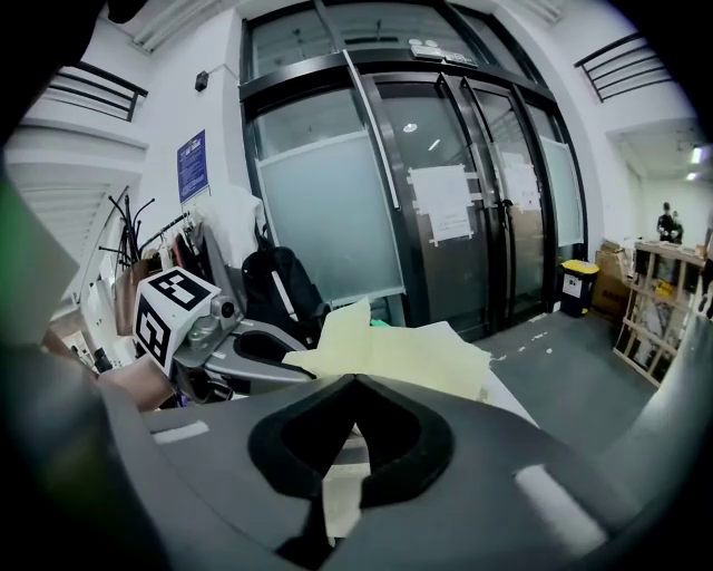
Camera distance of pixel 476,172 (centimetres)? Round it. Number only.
101
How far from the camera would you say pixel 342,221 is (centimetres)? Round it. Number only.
117
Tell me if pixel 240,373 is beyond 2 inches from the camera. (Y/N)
Y
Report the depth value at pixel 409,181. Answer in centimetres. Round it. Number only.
105
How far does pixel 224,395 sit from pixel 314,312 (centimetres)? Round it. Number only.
54
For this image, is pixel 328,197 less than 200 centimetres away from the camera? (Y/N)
Y
